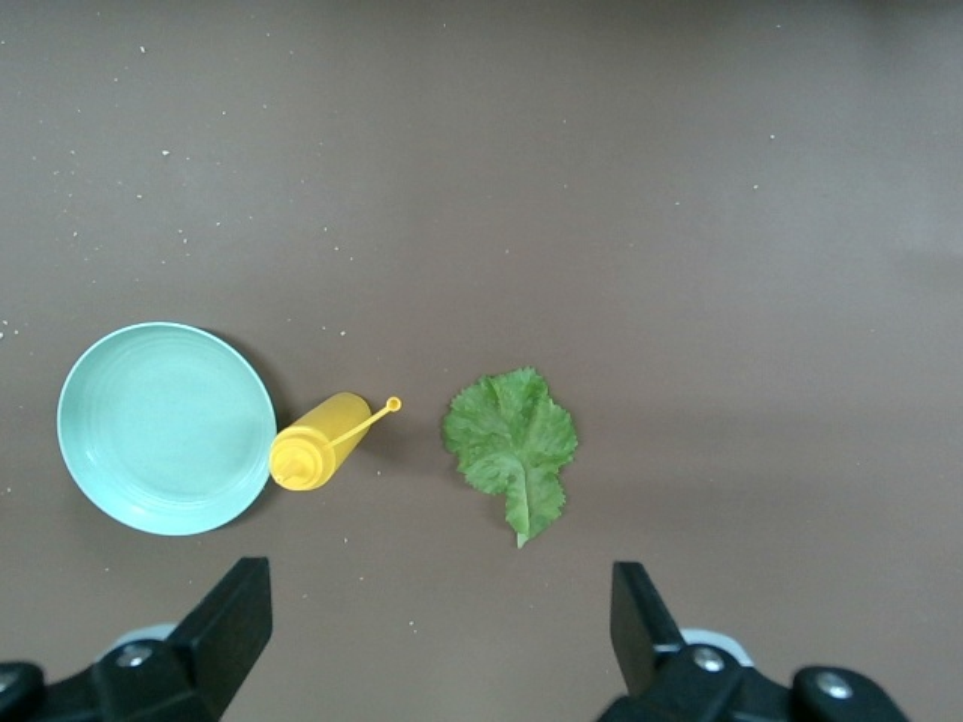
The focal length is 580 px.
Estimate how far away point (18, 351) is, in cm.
53.7
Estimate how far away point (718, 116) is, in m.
0.52
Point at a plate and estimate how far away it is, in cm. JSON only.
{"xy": [166, 414], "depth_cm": 54.3}
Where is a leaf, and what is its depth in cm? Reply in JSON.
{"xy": [509, 435], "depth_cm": 54.3}
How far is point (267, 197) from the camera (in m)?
0.52
